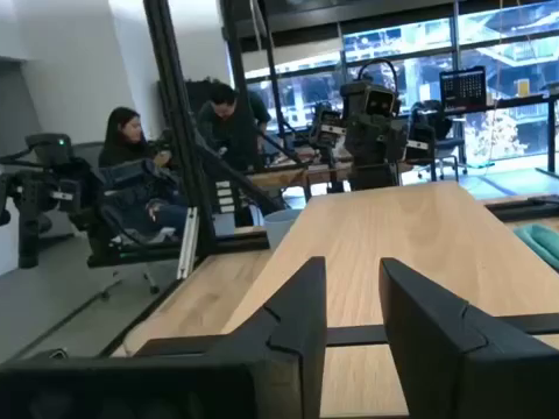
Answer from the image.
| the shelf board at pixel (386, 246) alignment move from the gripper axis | 3.9 centimeters to the right, 8.1 centimeters down |
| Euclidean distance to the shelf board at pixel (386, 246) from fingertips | 20.7 centimeters |
